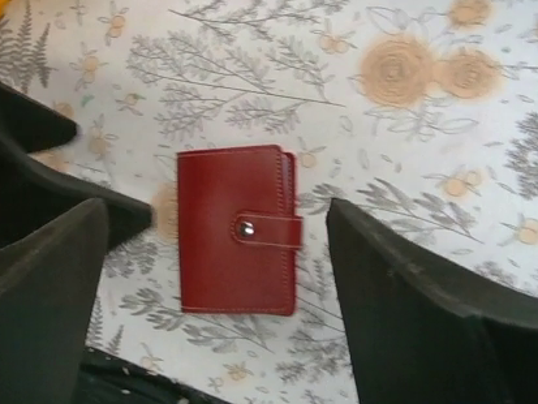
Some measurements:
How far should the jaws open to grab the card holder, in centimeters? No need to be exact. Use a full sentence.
A grasp on the card holder requires a jaw opening of about 8 cm.
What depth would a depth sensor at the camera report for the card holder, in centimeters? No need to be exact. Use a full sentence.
The card holder has a depth from the camera of 32 cm.
